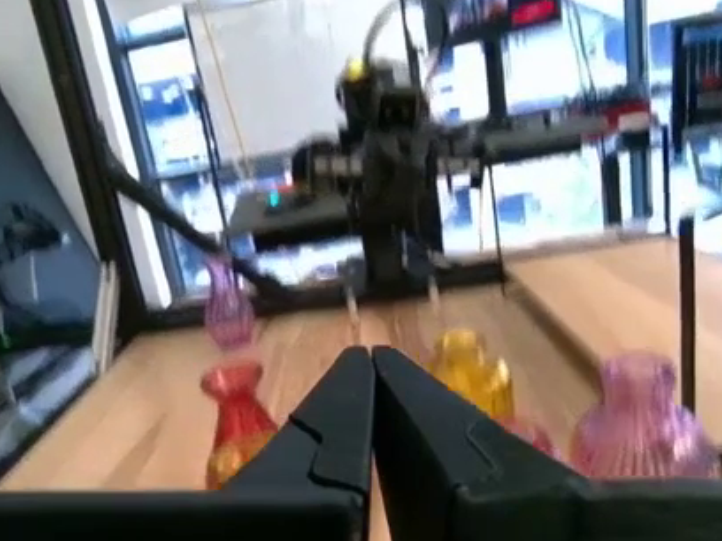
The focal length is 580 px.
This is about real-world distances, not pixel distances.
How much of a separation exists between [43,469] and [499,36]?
3.717ft

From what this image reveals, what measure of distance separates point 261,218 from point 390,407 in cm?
111.5

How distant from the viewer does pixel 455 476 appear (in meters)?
0.061

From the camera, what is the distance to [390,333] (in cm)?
66.7

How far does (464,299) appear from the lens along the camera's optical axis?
2.420ft

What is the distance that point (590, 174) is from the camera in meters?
2.589

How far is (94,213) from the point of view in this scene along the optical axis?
0.736 metres

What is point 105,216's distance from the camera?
0.739 metres

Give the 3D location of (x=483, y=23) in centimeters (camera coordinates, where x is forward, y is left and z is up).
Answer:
(121.5, -25.4, 51.5)

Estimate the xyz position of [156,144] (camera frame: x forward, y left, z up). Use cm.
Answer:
(296.2, 108.3, 66.9)

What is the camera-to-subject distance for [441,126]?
608 millimetres

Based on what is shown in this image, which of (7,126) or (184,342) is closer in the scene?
(184,342)

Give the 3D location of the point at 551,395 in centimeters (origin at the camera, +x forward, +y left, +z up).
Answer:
(49.2, -15.8, -10.4)

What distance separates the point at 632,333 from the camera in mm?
480

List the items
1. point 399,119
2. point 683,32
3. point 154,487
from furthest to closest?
1. point 683,32
2. point 399,119
3. point 154,487

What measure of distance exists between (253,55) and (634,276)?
2.354 metres

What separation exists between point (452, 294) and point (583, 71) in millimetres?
2210

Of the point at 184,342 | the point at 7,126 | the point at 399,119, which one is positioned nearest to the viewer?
the point at 399,119

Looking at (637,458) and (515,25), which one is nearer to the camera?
(637,458)

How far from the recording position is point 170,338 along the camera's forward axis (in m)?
0.764

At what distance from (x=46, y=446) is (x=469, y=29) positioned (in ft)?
3.671

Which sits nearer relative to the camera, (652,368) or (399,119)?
(652,368)

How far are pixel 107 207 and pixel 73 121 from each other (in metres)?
0.117
